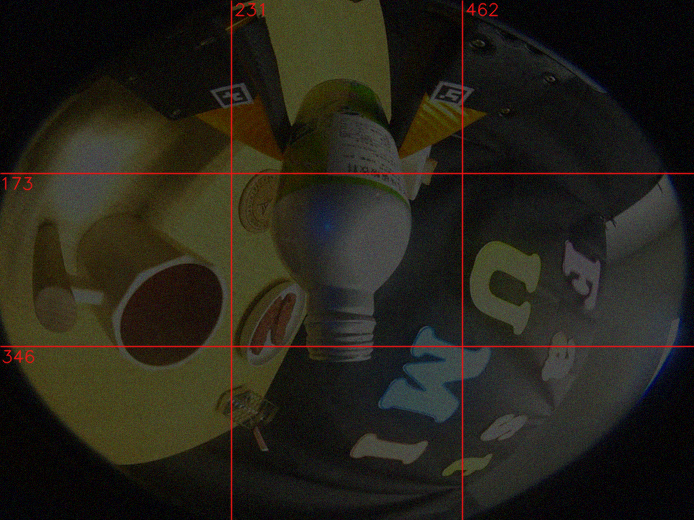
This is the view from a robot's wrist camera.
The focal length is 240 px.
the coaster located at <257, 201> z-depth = 28.9 centimeters
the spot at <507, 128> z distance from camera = 62.5 centimeters
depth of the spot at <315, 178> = 8.5 centimeters
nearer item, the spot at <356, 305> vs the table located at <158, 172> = the spot at <356, 305>
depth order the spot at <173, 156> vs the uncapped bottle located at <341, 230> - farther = the spot at <173, 156>
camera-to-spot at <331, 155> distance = 8.8 centimeters
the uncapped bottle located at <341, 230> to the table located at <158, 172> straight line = 18.6 centimeters
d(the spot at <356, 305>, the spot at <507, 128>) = 102.3 centimeters
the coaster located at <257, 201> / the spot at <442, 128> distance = 25.5 centimeters
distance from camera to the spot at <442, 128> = 9.8 centimeters
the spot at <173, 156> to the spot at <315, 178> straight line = 16.9 centimeters
